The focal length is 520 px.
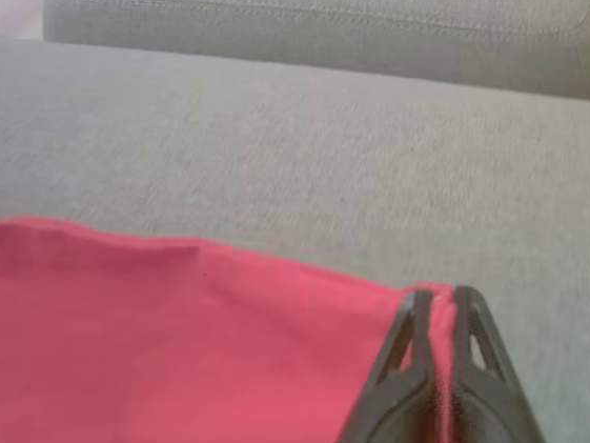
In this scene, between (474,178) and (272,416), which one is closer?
(272,416)

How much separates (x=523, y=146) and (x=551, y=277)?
93 mm

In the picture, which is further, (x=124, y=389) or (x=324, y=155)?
(x=324, y=155)

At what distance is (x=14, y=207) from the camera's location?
260mm

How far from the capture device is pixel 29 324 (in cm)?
20.5

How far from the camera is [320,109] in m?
0.299

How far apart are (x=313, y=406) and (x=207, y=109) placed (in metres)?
0.199

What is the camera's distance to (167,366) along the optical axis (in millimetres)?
181

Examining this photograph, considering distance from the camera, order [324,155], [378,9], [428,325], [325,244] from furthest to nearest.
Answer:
[378,9] > [324,155] > [325,244] > [428,325]

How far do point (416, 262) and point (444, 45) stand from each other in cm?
31.3

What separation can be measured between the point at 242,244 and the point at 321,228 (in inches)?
1.26

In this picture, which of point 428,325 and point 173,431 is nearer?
point 428,325

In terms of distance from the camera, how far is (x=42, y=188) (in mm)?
267

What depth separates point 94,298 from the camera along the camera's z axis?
206mm

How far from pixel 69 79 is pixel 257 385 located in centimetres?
25.5

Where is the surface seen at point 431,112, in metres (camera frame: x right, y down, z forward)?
(0.076, -0.063, 0.290)

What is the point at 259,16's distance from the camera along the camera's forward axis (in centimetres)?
49.9

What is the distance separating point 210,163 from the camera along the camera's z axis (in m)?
0.266

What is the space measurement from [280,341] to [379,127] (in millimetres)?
147

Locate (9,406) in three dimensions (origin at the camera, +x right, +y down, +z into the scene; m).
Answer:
(-0.088, 0.059, 0.185)

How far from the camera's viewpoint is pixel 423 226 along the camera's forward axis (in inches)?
8.55

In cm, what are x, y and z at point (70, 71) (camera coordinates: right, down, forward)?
(-13.0, -8.9, 36.1)

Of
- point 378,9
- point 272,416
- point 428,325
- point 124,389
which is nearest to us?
point 428,325
